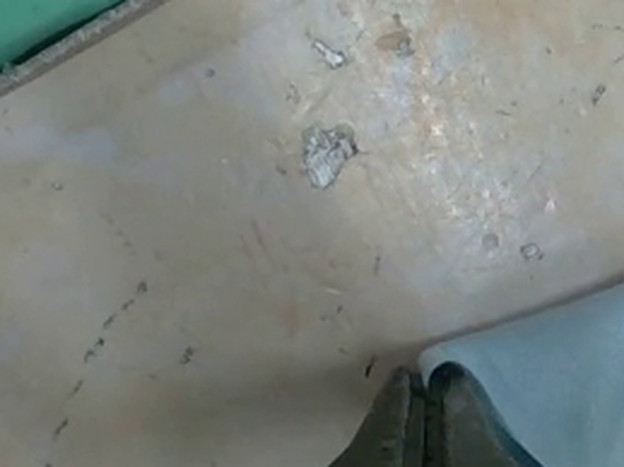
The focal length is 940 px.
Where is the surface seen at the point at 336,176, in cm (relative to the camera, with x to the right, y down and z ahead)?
(0.4, -0.8, 14.2)

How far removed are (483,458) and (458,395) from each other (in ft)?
0.087

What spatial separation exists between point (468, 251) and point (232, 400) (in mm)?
44

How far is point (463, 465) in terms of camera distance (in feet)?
0.330

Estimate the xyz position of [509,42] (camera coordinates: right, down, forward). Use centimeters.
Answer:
(3.1, -3.0, 14.7)

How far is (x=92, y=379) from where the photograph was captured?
5.38 inches

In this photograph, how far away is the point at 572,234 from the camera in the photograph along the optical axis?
0.511 feet

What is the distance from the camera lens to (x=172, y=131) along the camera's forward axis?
135mm

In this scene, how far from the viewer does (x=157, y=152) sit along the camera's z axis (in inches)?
5.30

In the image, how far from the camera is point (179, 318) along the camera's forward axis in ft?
0.456

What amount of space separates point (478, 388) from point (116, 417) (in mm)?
54

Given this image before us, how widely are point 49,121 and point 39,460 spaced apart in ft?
0.156

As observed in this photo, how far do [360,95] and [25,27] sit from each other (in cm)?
4.8

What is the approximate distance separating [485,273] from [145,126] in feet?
0.191

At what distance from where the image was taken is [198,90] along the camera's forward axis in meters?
0.135

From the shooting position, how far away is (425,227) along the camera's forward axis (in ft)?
0.485

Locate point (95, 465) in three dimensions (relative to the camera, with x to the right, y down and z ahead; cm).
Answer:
(-3.1, 3.4, 13.9)

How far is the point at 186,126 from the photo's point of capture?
135 millimetres
